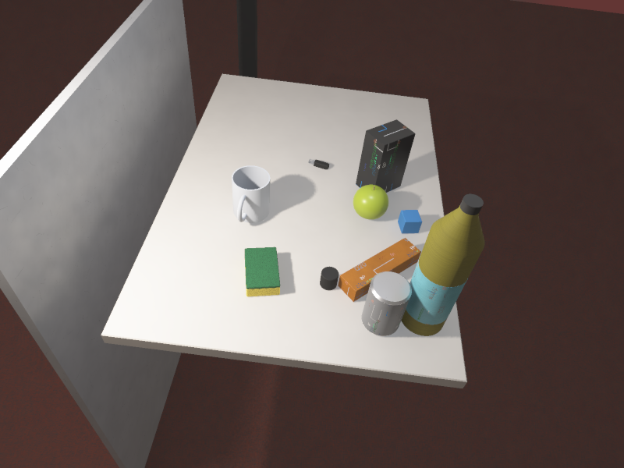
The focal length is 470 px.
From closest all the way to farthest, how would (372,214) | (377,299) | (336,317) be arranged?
(377,299) < (336,317) < (372,214)

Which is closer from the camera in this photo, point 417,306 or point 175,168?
point 417,306

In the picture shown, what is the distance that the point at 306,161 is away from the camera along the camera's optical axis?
1.237 meters

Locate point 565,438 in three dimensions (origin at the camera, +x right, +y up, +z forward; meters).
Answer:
(0.938, -0.757, 1.751)

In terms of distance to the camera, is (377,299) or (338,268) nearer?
(377,299)

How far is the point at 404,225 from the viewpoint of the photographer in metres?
1.063

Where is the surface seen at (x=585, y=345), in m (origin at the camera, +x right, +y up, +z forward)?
(1.175, -0.481, 2.036)

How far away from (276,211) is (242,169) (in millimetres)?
125

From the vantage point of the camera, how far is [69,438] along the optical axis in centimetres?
161.3

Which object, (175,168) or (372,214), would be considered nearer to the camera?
(372,214)

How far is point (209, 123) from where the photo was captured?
131.9 cm

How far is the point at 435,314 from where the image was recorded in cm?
85.0

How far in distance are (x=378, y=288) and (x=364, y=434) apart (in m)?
1.073

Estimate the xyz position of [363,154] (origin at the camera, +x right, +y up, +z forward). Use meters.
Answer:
(0.120, 0.188, 1.117)

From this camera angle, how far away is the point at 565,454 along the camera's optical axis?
1.711 m

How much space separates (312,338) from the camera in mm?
880

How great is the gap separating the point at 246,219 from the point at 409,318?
0.419m

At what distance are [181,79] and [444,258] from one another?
1.059 meters

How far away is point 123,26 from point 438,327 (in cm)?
92.7

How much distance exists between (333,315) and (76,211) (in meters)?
0.538

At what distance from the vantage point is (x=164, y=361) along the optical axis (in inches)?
65.04

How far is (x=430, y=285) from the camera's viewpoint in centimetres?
80.2

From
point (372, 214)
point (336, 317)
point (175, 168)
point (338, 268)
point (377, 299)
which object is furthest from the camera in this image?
point (175, 168)
